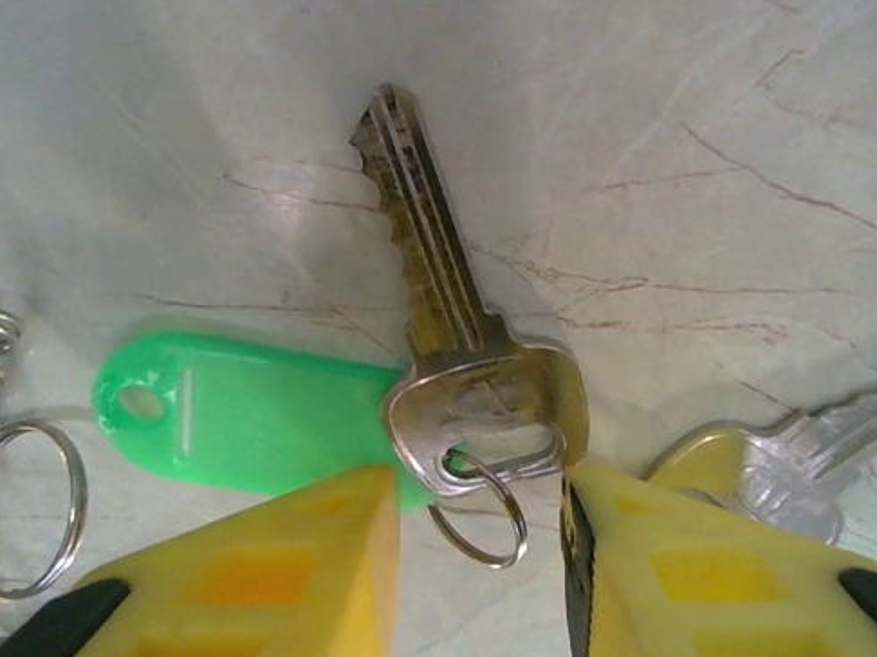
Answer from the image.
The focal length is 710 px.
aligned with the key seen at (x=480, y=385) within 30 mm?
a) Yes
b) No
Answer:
a
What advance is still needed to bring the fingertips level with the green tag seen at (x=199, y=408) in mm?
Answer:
6 mm.
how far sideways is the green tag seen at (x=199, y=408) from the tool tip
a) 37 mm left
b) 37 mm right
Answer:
a
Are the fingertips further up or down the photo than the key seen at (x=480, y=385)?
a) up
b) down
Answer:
b
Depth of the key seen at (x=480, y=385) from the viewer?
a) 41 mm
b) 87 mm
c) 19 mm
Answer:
b
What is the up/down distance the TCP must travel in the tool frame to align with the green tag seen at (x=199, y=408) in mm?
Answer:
10 mm up.
